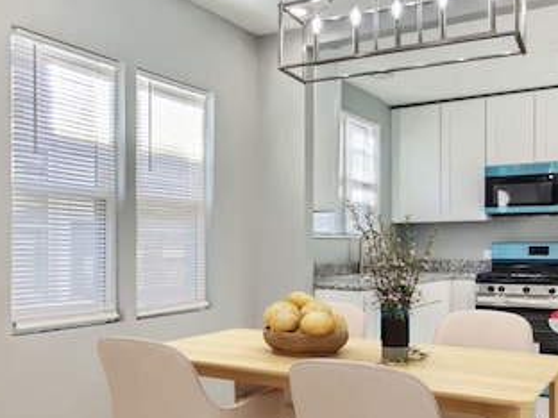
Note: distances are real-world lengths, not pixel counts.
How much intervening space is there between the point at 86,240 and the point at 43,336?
50 cm

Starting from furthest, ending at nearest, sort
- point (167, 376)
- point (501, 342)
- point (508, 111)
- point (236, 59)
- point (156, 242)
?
1. point (508, 111)
2. point (236, 59)
3. point (156, 242)
4. point (501, 342)
5. point (167, 376)

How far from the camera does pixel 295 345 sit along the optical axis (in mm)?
2344

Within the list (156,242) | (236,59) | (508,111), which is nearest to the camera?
(156,242)

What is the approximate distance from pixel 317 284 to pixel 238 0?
1.84 meters

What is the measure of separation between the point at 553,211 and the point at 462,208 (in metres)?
0.75

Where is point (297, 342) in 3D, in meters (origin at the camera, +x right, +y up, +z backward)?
(0.06, -0.48, -2.34)

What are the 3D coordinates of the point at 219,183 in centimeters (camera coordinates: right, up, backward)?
(-36, 15, -386)

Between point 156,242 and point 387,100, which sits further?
point 387,100

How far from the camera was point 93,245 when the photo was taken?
3020mm

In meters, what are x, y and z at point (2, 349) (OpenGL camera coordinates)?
(-1.11, -0.56, -2.51)

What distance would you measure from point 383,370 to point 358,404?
14 cm

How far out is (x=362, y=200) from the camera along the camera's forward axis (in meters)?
5.76

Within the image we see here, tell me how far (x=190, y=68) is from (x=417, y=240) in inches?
135

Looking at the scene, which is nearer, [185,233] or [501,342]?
[501,342]

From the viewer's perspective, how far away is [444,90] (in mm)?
5676

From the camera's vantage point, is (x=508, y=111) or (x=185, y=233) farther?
(x=508, y=111)

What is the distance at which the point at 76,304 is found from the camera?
9.51 ft

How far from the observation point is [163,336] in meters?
3.39

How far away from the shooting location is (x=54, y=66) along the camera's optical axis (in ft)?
9.34

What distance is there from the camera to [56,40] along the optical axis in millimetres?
2826

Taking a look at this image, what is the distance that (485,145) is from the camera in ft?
19.1

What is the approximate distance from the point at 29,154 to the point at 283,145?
1.83m
